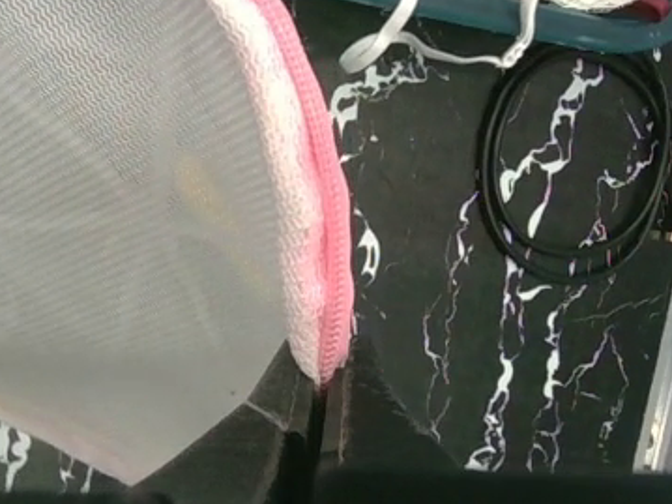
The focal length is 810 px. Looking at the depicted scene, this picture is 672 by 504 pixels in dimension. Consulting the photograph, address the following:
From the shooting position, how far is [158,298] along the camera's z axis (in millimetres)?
160

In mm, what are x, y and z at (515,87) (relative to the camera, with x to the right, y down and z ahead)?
(99, -90, 440)

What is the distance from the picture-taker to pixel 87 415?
17.7 centimetres

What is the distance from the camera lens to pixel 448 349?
0.450 meters

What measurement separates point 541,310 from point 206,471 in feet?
1.345

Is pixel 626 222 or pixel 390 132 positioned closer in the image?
pixel 390 132

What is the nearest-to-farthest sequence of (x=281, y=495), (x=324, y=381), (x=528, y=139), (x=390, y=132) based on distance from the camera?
(x=281, y=495) → (x=324, y=381) → (x=390, y=132) → (x=528, y=139)

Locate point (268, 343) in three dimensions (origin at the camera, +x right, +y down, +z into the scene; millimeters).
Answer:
(-12, 16, 145)

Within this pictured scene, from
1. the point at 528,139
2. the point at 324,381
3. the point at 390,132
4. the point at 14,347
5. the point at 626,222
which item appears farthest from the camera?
the point at 626,222

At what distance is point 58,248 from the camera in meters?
0.163

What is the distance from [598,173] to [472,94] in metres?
0.097

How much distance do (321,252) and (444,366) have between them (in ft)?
1.137

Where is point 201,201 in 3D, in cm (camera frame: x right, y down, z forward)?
(-2.3, -0.9, 14.1)

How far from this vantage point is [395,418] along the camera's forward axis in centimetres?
10.0

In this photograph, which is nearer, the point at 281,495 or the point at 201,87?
the point at 281,495

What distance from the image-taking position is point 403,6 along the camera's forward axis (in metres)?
0.321

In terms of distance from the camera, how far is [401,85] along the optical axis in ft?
1.375

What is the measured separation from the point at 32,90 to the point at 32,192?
21mm

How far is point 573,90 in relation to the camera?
0.461 m

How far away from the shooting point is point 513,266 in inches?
18.12

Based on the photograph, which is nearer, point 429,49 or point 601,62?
point 429,49

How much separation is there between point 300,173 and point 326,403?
0.031m
